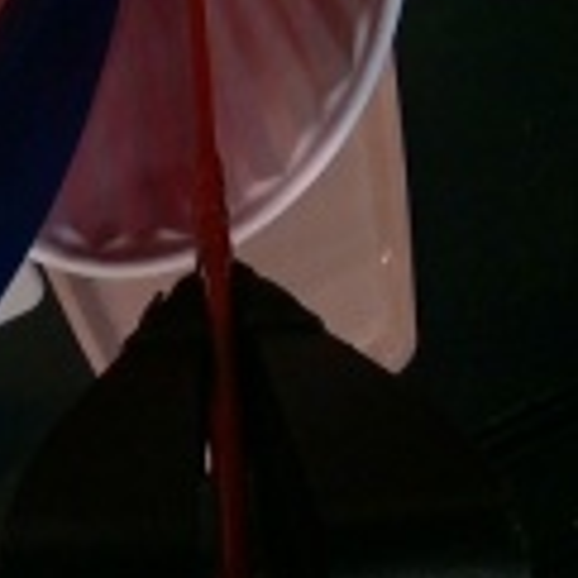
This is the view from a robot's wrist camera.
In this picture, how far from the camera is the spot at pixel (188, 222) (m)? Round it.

0.18 meters.

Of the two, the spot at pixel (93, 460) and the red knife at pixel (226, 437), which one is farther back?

The red knife at pixel (226, 437).

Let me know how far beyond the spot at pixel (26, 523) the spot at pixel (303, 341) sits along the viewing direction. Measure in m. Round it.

0.04 meters.

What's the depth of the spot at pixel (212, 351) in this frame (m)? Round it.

0.11 meters.

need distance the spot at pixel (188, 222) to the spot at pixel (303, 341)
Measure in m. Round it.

0.08 meters.

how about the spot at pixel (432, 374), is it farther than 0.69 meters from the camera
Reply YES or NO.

NO.

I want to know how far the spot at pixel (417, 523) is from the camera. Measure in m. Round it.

0.08 meters.

